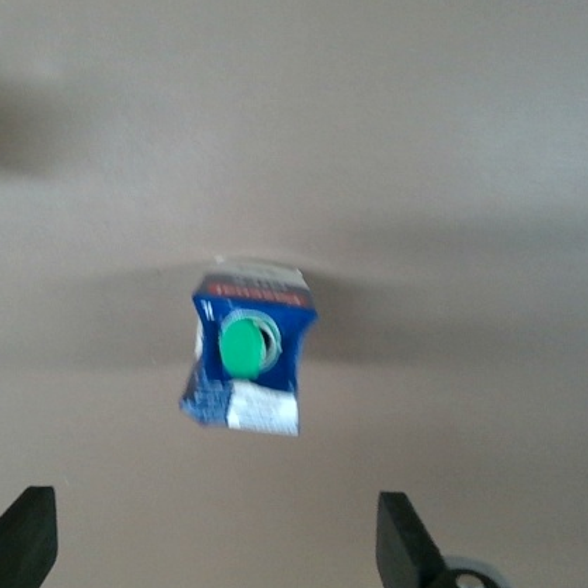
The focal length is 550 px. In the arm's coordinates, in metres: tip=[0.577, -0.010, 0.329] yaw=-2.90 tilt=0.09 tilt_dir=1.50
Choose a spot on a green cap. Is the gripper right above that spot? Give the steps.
Green cap: at (242, 345)
Going straight down, the gripper lands at: (240, 385)
Error right in the picture ≈ 0.002 m
Error up in the picture ≈ 0.024 m
Picture right, in the arm's axes = (cos(yaw), sin(yaw)) = (cos(-2.90), sin(-2.90)) = (-0.971, -0.239)
Picture up, in the arm's axes = (-sin(yaw), cos(yaw)) = (0.239, -0.971)
Move = error right × picture right + error up × picture up = 0.002 × (-0.971, -0.239) + 0.024 × (0.239, -0.971) = (0.004, -0.024) m
Goal = tip + move = (0.577, -0.010) + (0.004, -0.024) = (0.581, -0.034) m
Length of the move = √(0.004² + (-0.024)²) = 0.024 m
Lined up (within 0.02 m)? 0.024 ≥ 0.02, so no
